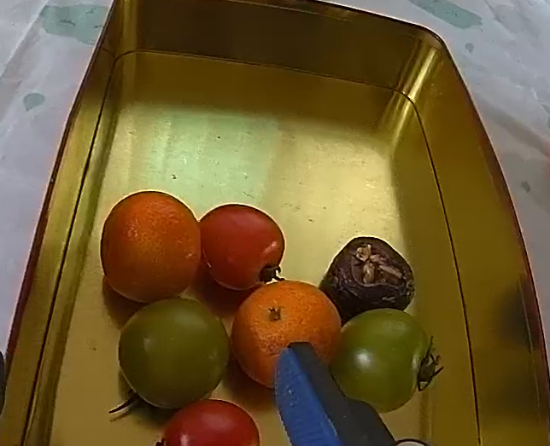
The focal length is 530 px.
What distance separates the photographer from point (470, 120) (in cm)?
23.7

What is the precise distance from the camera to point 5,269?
18.8 centimetres

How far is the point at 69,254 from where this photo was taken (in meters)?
0.20

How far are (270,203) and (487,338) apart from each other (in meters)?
0.11

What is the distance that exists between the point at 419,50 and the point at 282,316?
18.2 cm

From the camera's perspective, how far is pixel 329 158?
0.26m

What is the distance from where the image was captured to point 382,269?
20.3 cm

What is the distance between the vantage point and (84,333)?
18.1 cm

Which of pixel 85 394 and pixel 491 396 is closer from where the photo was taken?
pixel 85 394

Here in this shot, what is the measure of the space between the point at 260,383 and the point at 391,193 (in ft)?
0.39

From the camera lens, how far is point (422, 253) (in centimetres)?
24.3

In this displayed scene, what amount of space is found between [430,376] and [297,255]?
78mm

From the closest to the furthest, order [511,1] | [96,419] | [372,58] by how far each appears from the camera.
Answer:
[96,419], [372,58], [511,1]

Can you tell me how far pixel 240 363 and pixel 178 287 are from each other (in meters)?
0.03

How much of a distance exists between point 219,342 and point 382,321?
57 mm

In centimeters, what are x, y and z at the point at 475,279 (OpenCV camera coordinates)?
(9.1, 2.5, 22.4)

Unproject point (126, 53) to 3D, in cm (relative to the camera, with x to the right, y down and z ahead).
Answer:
(-7.7, -9.3, 26.6)

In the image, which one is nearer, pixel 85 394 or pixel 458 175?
pixel 85 394

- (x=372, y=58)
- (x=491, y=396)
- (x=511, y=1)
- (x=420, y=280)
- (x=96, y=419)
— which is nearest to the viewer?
(x=96, y=419)

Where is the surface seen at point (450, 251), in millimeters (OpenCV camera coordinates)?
(86, 13, 247)

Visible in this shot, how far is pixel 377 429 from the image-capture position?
0.291 ft

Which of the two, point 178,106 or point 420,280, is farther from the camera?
point 178,106

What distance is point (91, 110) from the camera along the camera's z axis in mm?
211
